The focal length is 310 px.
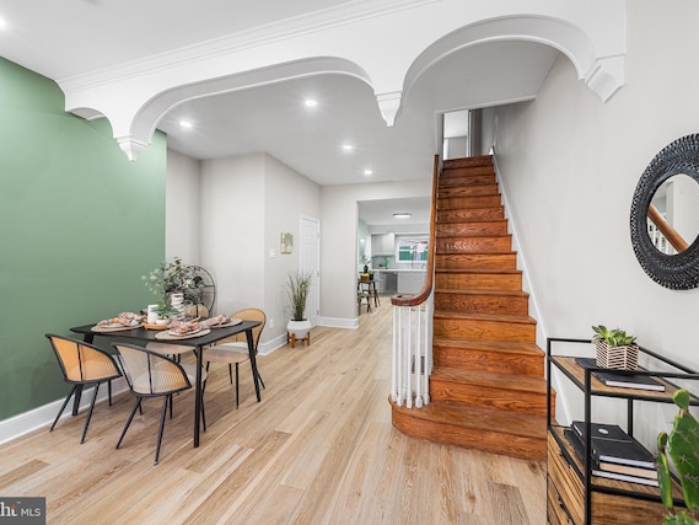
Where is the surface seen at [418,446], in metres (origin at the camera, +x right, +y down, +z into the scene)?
(0.48, 1.28, 2.13)

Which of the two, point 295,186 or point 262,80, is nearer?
point 262,80

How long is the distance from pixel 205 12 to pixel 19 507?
9.51ft

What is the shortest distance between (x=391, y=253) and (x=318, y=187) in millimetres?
6033

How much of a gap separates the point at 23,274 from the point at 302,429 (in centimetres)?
239

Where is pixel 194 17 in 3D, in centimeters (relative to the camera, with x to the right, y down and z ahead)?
(-92, -145, 184)

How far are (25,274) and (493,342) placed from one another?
12.2 feet

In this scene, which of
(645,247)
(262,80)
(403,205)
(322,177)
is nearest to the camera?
(645,247)

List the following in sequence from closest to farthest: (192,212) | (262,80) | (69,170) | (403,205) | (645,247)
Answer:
1. (645,247)
2. (262,80)
3. (69,170)
4. (192,212)
5. (403,205)

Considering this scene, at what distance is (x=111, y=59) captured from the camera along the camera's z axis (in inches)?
88.3

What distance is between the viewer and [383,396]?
2930 millimetres

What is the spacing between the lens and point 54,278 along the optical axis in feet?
8.23

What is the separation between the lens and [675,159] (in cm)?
109

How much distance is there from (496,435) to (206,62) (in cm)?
315

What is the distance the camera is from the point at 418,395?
2.28 m

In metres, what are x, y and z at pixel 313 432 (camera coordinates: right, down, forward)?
(-0.27, 1.29, 2.33)

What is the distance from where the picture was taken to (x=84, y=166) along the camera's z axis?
269 cm

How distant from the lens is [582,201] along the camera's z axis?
181cm

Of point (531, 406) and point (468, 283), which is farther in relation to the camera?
point (468, 283)

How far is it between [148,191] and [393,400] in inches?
124

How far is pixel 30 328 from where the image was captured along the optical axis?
2.38 m

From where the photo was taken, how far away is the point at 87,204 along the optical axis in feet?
8.89
